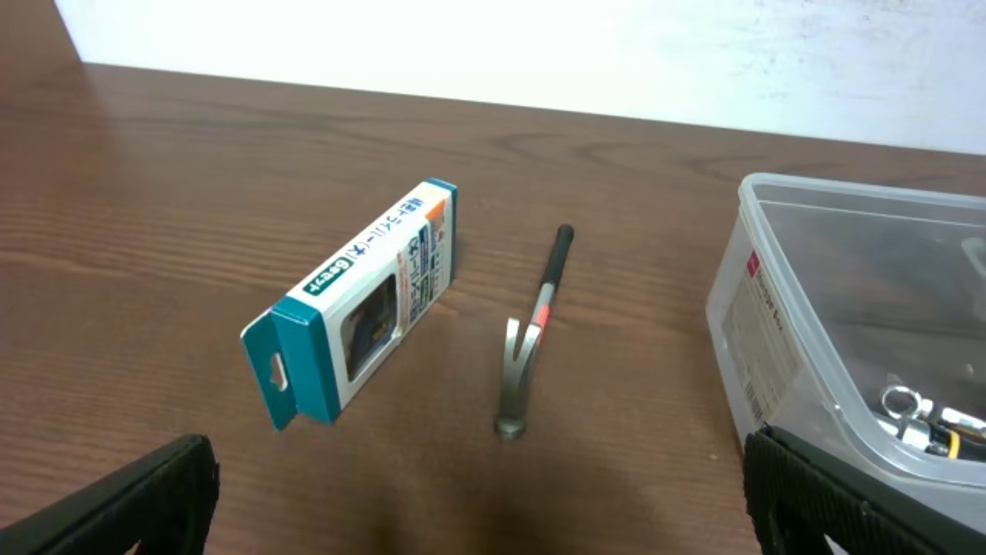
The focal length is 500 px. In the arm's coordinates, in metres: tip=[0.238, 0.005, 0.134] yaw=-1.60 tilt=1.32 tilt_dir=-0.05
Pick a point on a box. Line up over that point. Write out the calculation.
Box: pixel (319, 341)
Going straight down, the gripper lands: below the image
Error right in the image ≈ -0.073 m
Error up in the image ≈ 0.101 m
Image right, in the arm's axes = (cos(yaw), sin(yaw)) = (cos(-1.60), sin(-1.60)) = (-0.029, -1.000)
Image up, in the arm's axes = (-sin(yaw), cos(yaw)) = (1.000, -0.029)
Move = error right × image right + error up × image up = -0.073 × (-0.029, -1.000) + 0.101 × (1.000, -0.029) = (0.103, 0.070) m
New position = tip + move = (0.238, 0.005) + (0.103, 0.070) = (0.341, 0.075) m
Length of the move = √(0.103² + 0.070²) = 0.125 m
Lined up to begin with (within 0.02 m)? 0.125 ≥ 0.02, so no
